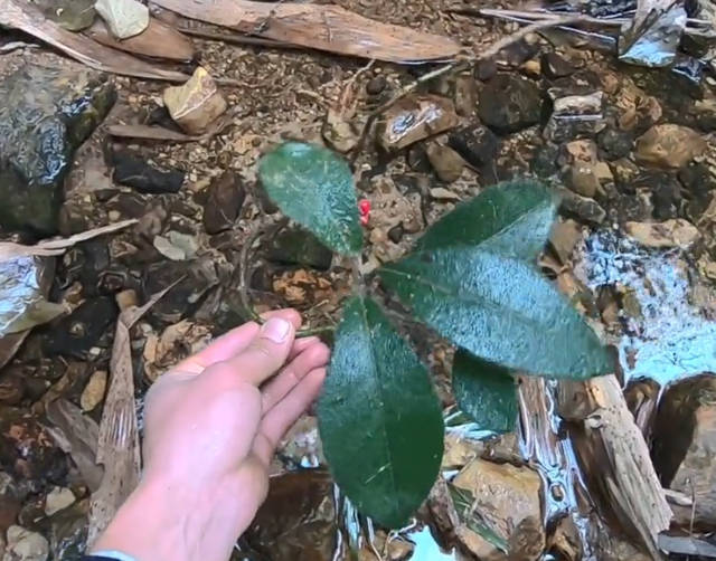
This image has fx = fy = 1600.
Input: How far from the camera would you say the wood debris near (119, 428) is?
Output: about 1.21 meters
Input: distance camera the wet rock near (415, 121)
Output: about 1.32 meters
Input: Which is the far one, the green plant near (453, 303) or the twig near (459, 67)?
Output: the twig
